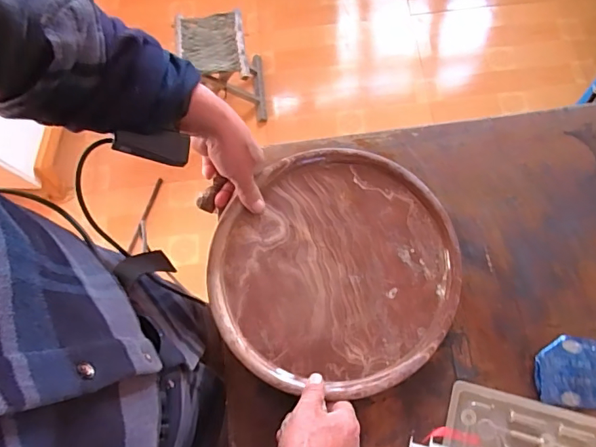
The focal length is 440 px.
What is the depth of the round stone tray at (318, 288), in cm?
54.1
